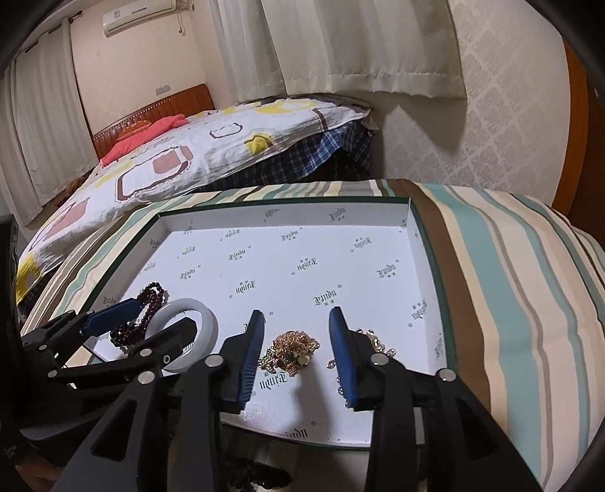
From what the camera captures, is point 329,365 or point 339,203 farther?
point 339,203

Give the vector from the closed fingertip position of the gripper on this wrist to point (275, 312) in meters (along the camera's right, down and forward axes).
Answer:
(-0.017, 0.005, 0.051)

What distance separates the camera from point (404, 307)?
16.2cm

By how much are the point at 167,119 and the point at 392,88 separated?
1954 millimetres

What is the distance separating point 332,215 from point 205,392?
21.1 cm

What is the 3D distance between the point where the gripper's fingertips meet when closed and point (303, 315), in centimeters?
4.6

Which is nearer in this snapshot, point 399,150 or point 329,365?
point 329,365

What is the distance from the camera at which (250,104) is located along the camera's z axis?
115.5cm

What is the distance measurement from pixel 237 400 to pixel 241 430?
0.09m

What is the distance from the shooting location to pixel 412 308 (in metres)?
0.16

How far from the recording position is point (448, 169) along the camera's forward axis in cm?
60.7

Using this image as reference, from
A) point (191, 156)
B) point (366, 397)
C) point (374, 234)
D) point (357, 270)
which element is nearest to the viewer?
point (366, 397)

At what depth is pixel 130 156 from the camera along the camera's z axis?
3.419 feet

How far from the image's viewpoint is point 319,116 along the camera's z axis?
66.8cm

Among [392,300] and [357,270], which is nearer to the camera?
[392,300]

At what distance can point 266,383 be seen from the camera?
13.8 cm

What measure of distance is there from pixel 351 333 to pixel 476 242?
19.3 centimetres

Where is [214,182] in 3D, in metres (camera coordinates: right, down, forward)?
(-0.224, -0.215, 0.595)

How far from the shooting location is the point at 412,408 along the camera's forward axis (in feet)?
0.17

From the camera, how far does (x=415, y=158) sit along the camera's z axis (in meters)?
0.70

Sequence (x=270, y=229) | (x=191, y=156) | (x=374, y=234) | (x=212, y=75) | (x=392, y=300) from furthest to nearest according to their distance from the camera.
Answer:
(x=212, y=75)
(x=191, y=156)
(x=270, y=229)
(x=374, y=234)
(x=392, y=300)

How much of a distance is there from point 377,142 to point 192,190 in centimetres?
71.5

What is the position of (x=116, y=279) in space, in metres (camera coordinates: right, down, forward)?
(-0.219, 0.025, 0.223)

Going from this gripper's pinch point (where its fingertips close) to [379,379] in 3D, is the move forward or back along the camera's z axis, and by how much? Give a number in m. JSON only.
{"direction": "back", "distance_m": 0.060}

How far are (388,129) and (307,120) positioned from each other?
31.9 centimetres

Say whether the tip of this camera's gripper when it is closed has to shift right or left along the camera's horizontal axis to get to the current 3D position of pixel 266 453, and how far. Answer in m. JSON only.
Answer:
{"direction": "left", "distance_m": 0.018}

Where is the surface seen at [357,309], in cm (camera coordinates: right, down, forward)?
(4.8, 3.8, 16.9)
